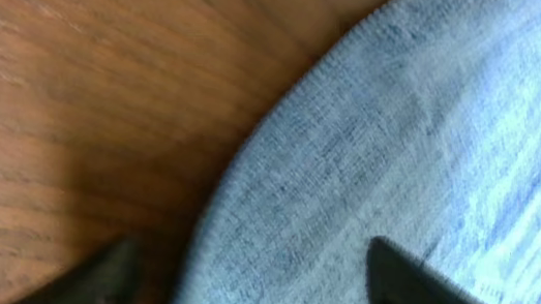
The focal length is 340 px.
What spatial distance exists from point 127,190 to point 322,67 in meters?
0.075

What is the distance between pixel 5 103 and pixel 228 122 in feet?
0.192

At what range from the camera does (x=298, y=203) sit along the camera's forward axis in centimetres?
12.1

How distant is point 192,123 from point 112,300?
0.167ft

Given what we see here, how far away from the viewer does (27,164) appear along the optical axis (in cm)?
7.9

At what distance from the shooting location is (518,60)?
0.576ft

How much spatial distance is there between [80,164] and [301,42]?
78 millimetres

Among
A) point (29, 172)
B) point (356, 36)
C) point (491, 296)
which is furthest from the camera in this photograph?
point (491, 296)

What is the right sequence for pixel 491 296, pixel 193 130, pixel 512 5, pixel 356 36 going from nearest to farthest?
pixel 193 130 → pixel 356 36 → pixel 512 5 → pixel 491 296

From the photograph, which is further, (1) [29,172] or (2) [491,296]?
(2) [491,296]

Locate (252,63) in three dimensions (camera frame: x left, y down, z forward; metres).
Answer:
(0.006, -0.028, 0.105)

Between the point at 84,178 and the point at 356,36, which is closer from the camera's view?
the point at 84,178

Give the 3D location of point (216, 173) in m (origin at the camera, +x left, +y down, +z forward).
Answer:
(0.018, 0.007, 0.109)

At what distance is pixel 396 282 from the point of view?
3.05 inches

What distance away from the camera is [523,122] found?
200 millimetres

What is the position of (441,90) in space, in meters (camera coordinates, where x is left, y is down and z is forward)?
(-0.073, -0.027, 0.148)

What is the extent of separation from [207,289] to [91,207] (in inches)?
1.78

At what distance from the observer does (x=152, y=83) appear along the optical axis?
91mm

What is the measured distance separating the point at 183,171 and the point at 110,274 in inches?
1.43

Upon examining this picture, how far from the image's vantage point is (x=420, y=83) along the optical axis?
139 mm

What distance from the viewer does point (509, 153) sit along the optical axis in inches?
7.93

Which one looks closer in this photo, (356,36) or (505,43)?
(356,36)

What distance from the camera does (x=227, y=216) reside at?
0.105 metres
